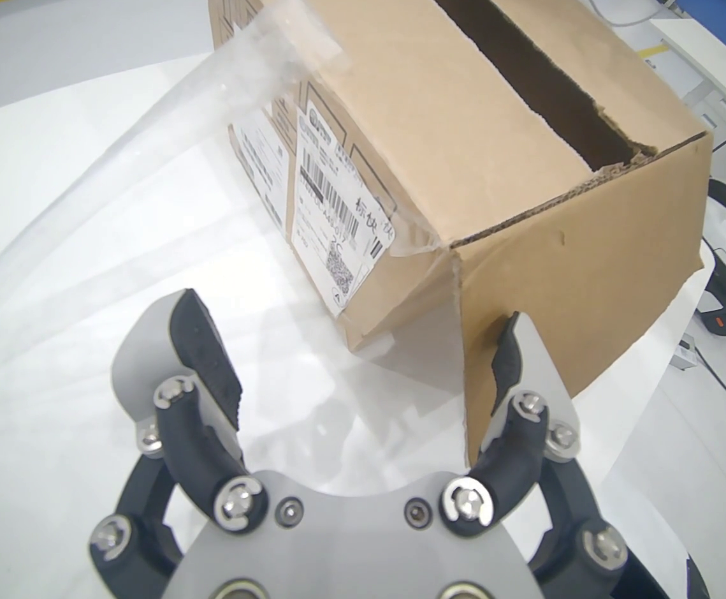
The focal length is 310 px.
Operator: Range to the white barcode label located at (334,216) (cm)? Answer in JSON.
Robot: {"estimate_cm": 17.9}
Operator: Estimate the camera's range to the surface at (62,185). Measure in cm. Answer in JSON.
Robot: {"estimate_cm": 23.6}
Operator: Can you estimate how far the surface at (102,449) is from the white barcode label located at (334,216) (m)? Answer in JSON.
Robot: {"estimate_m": 0.216}
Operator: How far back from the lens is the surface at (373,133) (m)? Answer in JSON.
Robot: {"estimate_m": 0.126}
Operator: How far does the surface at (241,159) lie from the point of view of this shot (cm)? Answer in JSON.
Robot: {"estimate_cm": 29.2}
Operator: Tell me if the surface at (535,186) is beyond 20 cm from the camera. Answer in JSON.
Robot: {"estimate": false}
